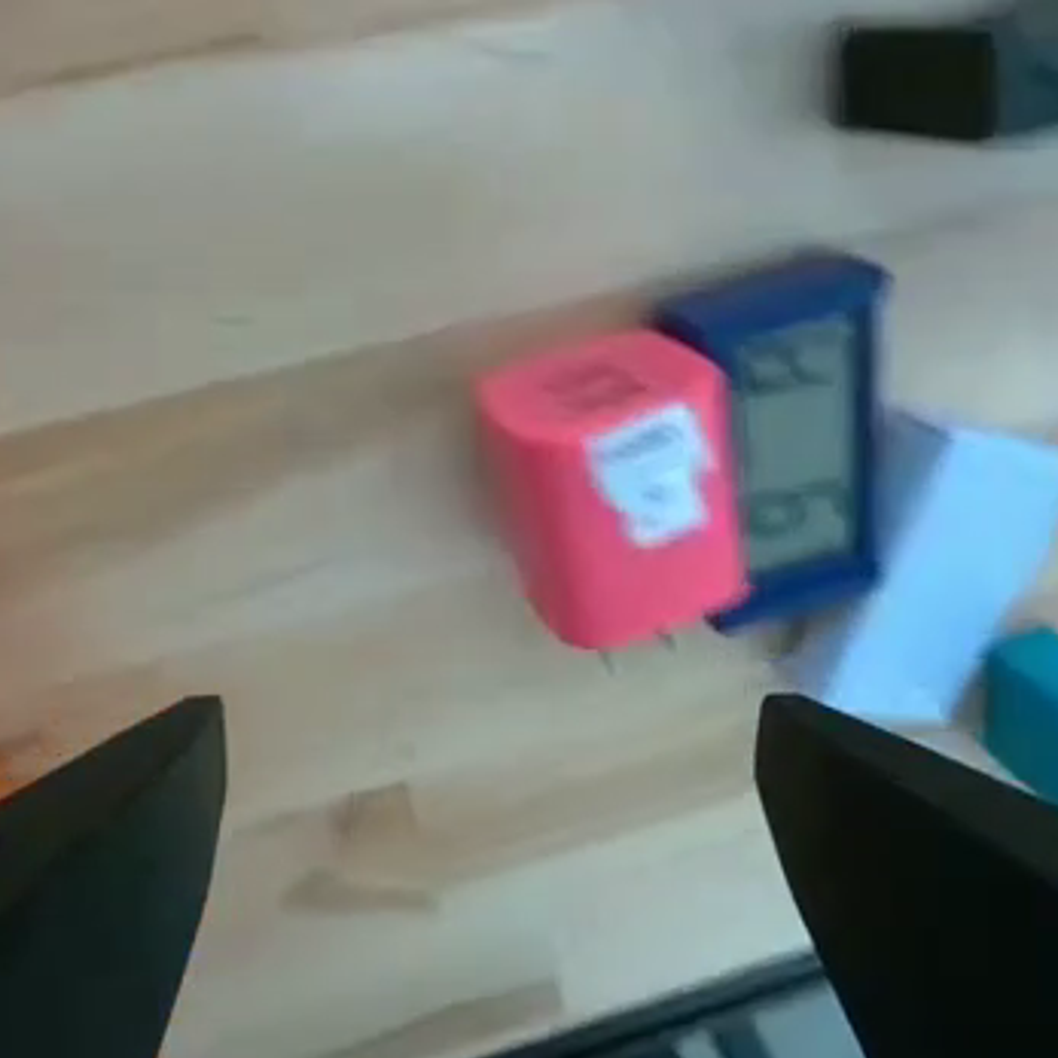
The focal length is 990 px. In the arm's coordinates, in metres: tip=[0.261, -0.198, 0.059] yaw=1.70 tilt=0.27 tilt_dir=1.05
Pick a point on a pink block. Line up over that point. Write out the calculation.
Pink block: pixel (611, 489)
Spot straight below the gripper: (387, 484)
Error right in the picture ~ 0.027 m
Error up in the picture ~ 0.010 m
Picture right, in the arm's axes = (cos(yaw), sin(yaw)) = (cos(1.70), sin(1.70)) = (-0.129, 0.992)
Picture up, in the arm's axes = (-sin(yaw), cos(yaw)) = (-0.992, -0.129)
Move = error right * picture right + error up * picture up = 0.027 * (-0.129, 0.992) + 0.010 * (-0.992, -0.129) = (-0.013, 0.025) m
New position = tip + move = (0.261, -0.198) + (-0.013, 0.025) = (0.248, -0.173) m
Distance to move = sqrt((-0.013)**2 + 0.025**2) = 0.028 m
Lined up before the move (within 0.02 m)? 0.028 >= 0.02, so no
